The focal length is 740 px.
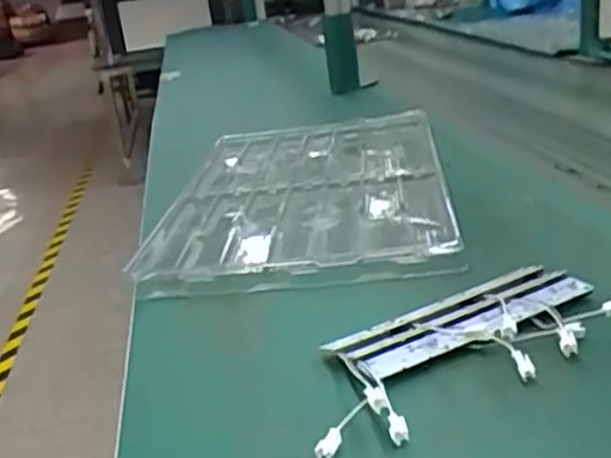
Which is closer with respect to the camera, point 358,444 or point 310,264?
point 358,444

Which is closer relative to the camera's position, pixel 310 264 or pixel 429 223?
pixel 310 264

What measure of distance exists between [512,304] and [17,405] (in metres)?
1.78

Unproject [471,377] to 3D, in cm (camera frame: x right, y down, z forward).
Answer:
(11.0, 9.8, 49.6)

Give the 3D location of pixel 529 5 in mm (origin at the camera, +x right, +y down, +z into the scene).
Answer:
(695, -695, 2306)

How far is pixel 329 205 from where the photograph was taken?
83.1 cm

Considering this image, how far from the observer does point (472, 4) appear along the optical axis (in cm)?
242.5

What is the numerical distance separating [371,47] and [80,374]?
120.0 centimetres

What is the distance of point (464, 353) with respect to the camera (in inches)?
20.22

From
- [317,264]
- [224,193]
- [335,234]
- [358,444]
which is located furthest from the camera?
[224,193]

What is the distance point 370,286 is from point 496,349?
0.505ft

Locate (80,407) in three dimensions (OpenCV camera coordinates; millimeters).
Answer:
(-608, 482, 2017)

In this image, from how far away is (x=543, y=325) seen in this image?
20.83 inches

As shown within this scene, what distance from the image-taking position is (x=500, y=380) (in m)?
0.49

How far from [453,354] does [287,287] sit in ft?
0.60

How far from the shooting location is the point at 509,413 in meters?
0.47

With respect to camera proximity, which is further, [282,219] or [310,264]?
[282,219]

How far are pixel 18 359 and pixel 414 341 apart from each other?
1774 millimetres

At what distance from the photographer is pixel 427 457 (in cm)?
44.2

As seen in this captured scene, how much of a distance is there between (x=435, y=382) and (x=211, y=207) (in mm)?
452

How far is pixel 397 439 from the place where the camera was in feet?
1.44

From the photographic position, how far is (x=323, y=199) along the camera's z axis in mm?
862

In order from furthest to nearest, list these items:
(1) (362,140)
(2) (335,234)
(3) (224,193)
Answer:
(1) (362,140) → (3) (224,193) → (2) (335,234)
